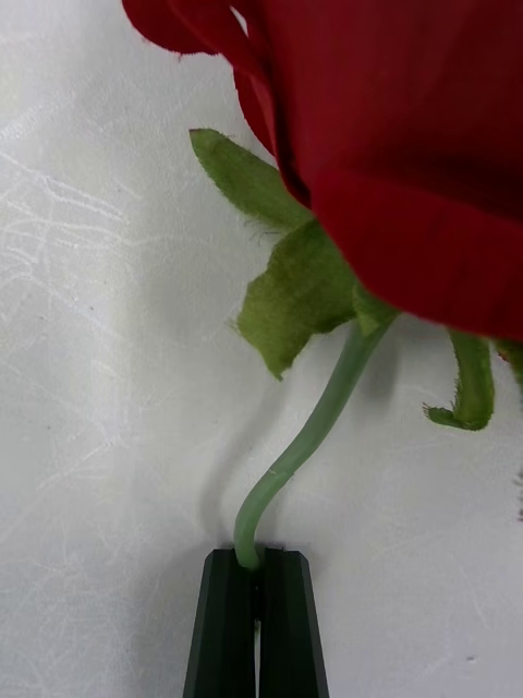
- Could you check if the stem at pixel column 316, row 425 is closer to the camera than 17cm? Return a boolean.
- true
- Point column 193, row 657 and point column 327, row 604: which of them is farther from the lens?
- point column 327, row 604
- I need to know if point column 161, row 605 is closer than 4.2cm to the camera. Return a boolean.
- false
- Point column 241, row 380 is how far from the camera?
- 9.4cm
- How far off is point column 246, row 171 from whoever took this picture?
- 8.4cm
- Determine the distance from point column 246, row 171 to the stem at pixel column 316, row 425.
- 5.6cm
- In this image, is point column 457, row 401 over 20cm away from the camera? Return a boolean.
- false
